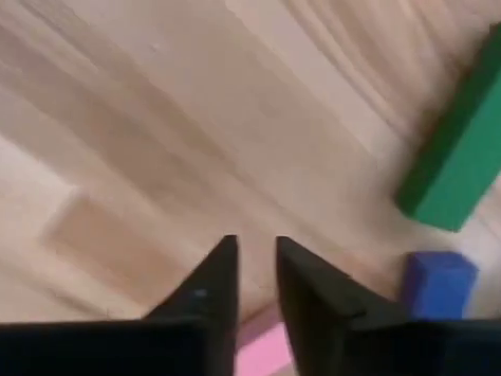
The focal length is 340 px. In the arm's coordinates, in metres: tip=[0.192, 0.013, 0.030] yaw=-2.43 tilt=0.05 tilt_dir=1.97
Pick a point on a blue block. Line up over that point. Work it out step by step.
Blue block: at (437, 285)
Where the gripper would land: (258, 194)
Gap right in the image ≈ 0.083 m
Gap up in the image ≈ -0.041 m
Image right, in the arm's axes = (cos(yaw), sin(yaw)) = (cos(-2.43), sin(-2.43)) = (-0.757, -0.653)
Image up, in the arm's axes = (-sin(yaw), cos(yaw)) = (0.653, -0.757)
Move = gap right × image right + gap up × image up = 0.083 × (-0.757, -0.653) + (-0.041) × (0.653, -0.757) = (-0.090, -0.023) m
New position = tip + move = (0.192, 0.013) + (-0.090, -0.023) = (0.102, -0.010) m
Distance to move = √((-0.090)² + (-0.023)²) = 0.093 m
Lined up already (within 0.02 m)? 0.093 ≥ 0.02, so no
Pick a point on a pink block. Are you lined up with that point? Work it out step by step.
Pink block: at (262, 355)
Where the gripper would land: (258, 194)
Gap right in the image ≈ 0.005 m
Gap up in the image ≈ -0.088 m
Image right, in the arm's axes = (cos(yaw), sin(yaw)) = (cos(-2.43), sin(-2.43)) = (-0.757, -0.653)
Image up, in the arm's axes = (-sin(yaw), cos(yaw)) = (0.653, -0.757)
Move = gap right × image right + gap up × image up = 0.005 × (-0.757, -0.653) + (-0.088) × (0.653, -0.757) = (-0.061, 0.063) m
New position = tip + move = (0.192, 0.013) + (-0.061, 0.063) = (0.131, 0.076) m
Distance to move = √((-0.061)² + 0.063²) = 0.088 m
Lined up (within 0.02 m)? 0.088 ≥ 0.02, so no
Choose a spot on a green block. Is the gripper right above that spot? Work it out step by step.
Green block: at (479, 122)
Where the gripper would land: (258, 194)
Gap right in the image ≈ 0.079 m
Gap up in the image ≈ 0.035 m
Image right, in the arm's axes = (cos(yaw), sin(yaw)) = (cos(-2.43), sin(-2.43)) = (-0.757, -0.653)
Image up, in the arm's axes = (-sin(yaw), cos(yaw)) = (0.653, -0.757)
Move = gap right × image right + gap up × image up = 0.079 × (-0.757, -0.653) + 0.035 × (0.653, -0.757) = (-0.037, -0.078) m
New position = tip + move = (0.192, 0.013) + (-0.037, -0.078) = (0.155, -0.065) m
Distance to move = √((-0.037)² + (-0.078)²) = 0.086 m
Lined up (within 0.02 m)? 0.086 ≥ 0.02, so no
